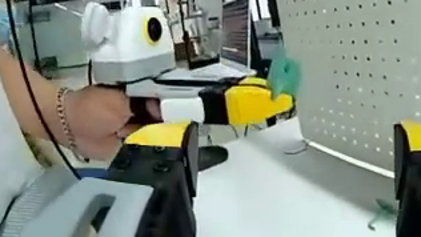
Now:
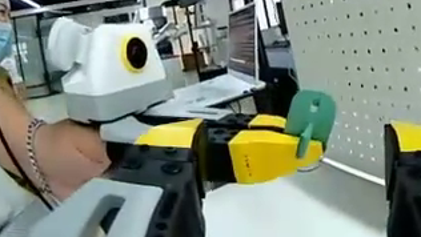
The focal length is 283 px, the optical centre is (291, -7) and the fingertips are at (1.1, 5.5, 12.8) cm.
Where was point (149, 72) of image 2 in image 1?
[163, 45]
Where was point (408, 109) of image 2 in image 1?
[400, 98]
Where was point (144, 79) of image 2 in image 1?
[159, 50]
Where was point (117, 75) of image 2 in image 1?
[140, 46]
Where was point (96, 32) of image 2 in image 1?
[122, 15]
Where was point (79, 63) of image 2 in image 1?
[107, 37]
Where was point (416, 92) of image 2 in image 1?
[406, 82]
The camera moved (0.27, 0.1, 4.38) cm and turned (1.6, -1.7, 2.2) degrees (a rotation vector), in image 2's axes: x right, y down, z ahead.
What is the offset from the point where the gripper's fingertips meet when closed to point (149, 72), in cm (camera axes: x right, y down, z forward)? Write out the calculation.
In image 1: (163, 45)
Lens distortion: too large to triangulate
Depth by eye ~ 18.0 cm
Right of the camera ~ -10.2 cm
Down from the camera ~ 5.7 cm
From the fingertips = (right, down, depth) - fingertips = (-10.2, 5.7, 18.0) - (1.1, 5.5, 12.8) = (-11.3, 0.2, 5.2) cm
Between the fingers? no
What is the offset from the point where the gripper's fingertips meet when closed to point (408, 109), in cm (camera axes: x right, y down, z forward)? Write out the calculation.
In image 1: (400, 98)
Lens distortion: too large to triangulate
Depth by eye ~ 31.7 cm
Right of the camera ~ 15.0 cm
Down from the camera ~ 14.9 cm
From the fingertips = (right, down, depth) - fingertips = (15.0, 14.9, 31.7) - (1.1, 5.5, 12.8) = (13.9, 9.4, 18.9) cm
Between the fingers? no
